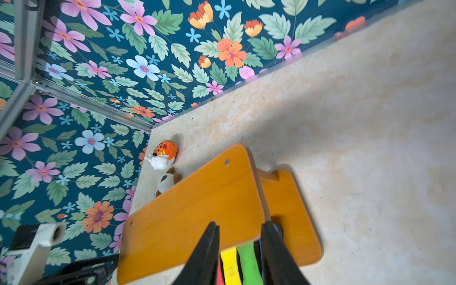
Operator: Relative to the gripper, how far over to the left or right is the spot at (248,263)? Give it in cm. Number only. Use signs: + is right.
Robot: +1.9
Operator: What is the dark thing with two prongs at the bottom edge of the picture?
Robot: It looks like the black gripper of the robot or hand-held tool carrying the camera.
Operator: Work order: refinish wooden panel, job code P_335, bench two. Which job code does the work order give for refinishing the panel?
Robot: P_335
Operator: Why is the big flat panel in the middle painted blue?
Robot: The big flat panel in the middle isn't blue; it's orange-brown.
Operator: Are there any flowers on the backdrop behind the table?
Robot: Yes, the backdrop is covered with colourful flowers and leaves.
